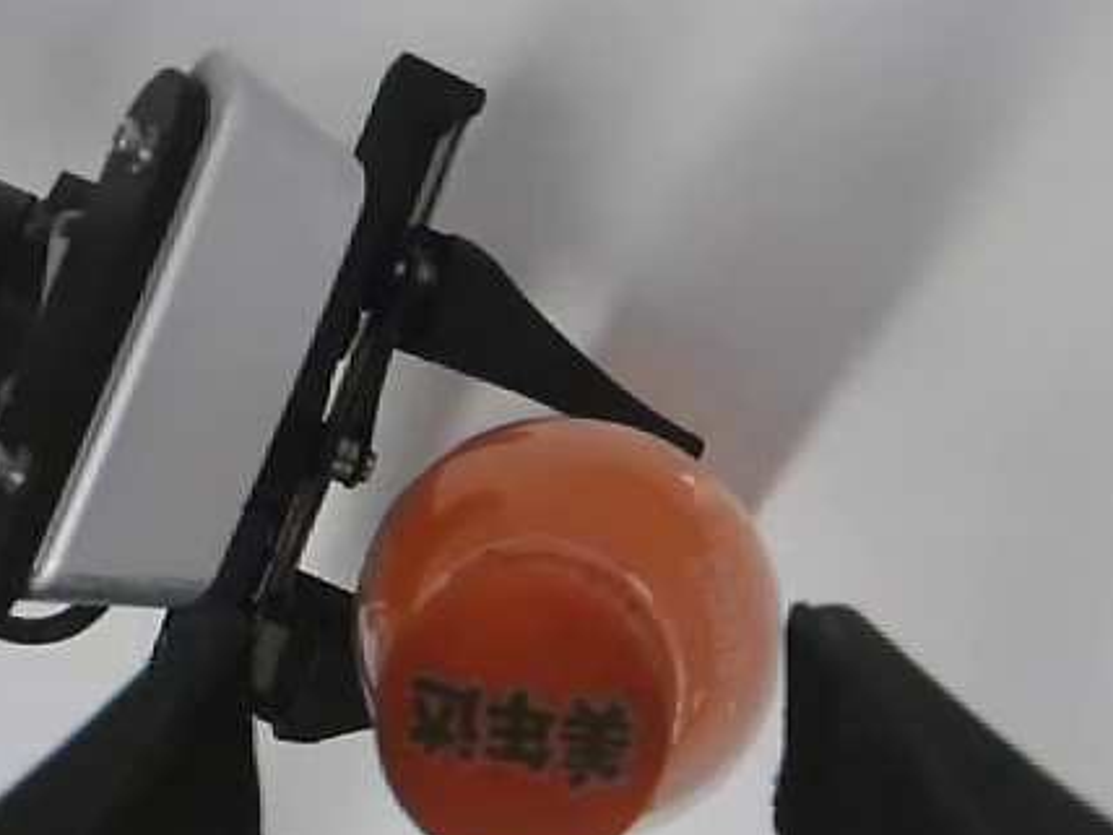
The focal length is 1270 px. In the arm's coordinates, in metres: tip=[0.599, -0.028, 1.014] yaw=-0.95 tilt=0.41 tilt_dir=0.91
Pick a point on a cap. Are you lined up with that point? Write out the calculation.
Cap: pixel (516, 719)
Going straight down, the gripper lands at: (521, 715)
Gap right in the picture ≈ -0.001 m
Gap up in the picture ≈ 0.001 m
Picture right, in the arm's axes = (cos(yaw), sin(yaw)) = (cos(-0.95), sin(-0.95)) = (0.582, -0.813)
Picture up, in the arm's axes = (-sin(yaw), cos(yaw)) = (0.813, 0.582)
Move = gap right · picture right + gap up · picture up = -0.001 · (0.582, -0.813) + 0.001 · (0.813, 0.582) = (0.000, 0.001) m
Target = tip + move = (0.599, -0.028) + (0.000, 0.001) = (0.599, -0.027) m
Distance to move = √(0.000² + 0.001²) = 0.001 m
Lined up (within 0.02 m)? 0.001 < 0.02, so yes
